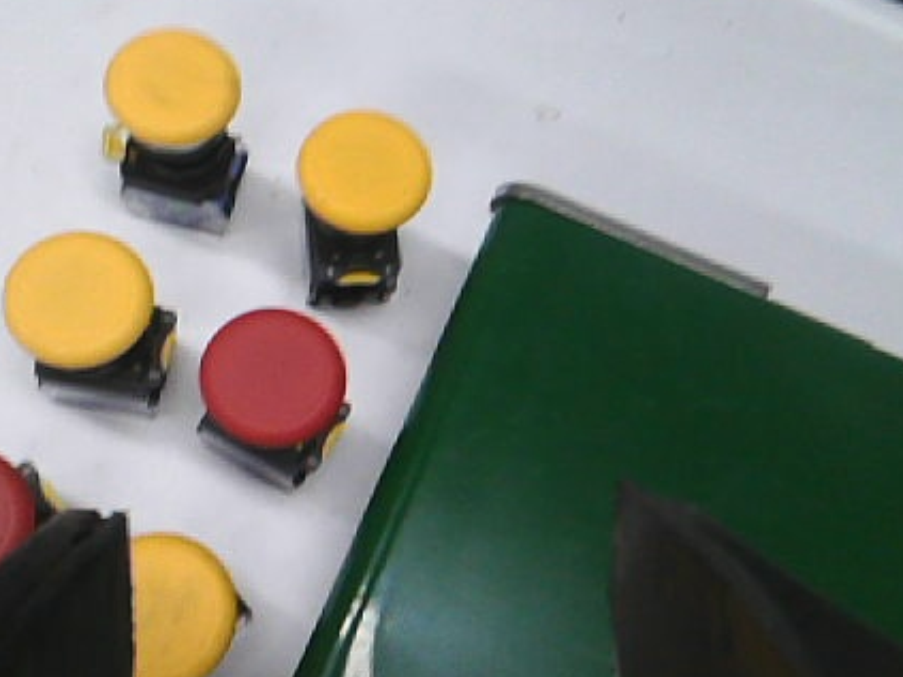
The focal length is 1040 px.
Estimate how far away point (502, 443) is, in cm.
27.7
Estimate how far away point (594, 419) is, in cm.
28.2
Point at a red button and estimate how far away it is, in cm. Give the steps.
Location: (272, 376)
Edges: (201, 379), (344, 379)
Size in pixels = 344 - 201 = 143 px
Actual size ≈ 3.7 cm
Distance from the camera = focal length · actual size / size in pixels = 1040 · 3.7 / 143 = 26.9 cm
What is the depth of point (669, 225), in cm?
37.7
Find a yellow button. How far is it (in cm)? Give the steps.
Location: (77, 293)
Edges: (5, 301), (152, 301)
Size in pixels = 152 - 5 = 147 px
Actual size ≈ 3.7 cm
Distance from the camera = focal length · actual size / size in pixels = 1040 · 3.7 / 147 = 26.2 cm
